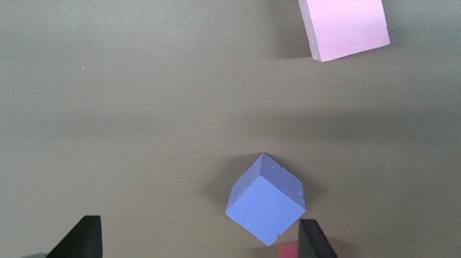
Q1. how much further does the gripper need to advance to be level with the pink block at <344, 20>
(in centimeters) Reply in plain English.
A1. To be level with the pink block at <344, 20>, the gripper must still advance 13.4 centimeters.

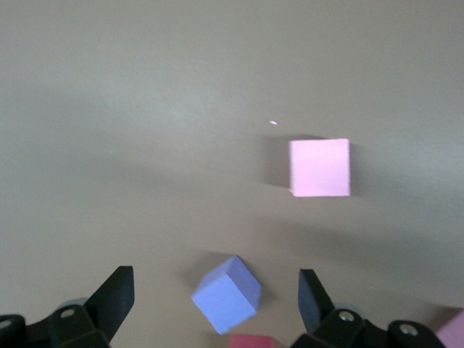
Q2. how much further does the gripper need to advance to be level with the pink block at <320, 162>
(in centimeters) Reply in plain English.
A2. To be level with the pink block at <320, 162>, the gripper must still advance 14.6 centimeters.

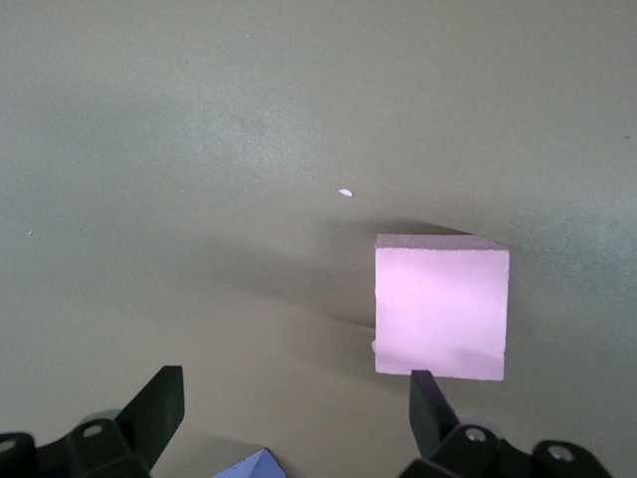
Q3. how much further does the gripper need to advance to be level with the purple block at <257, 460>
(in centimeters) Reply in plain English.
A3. To be level with the purple block at <257, 460>, the gripper must still advance 8.9 centimeters.

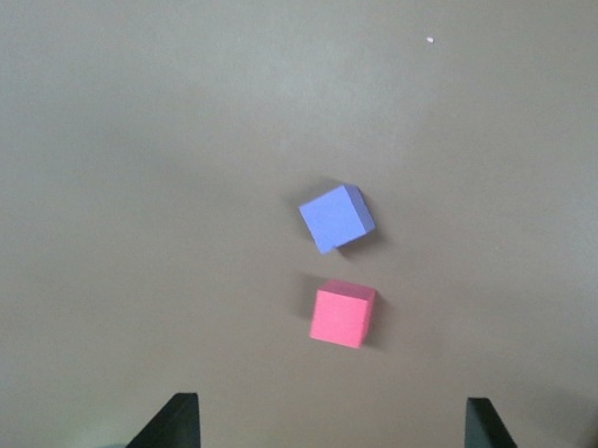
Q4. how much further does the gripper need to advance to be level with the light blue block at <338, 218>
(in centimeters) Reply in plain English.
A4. To be level with the light blue block at <338, 218>, the gripper must still advance 35.0 centimeters.

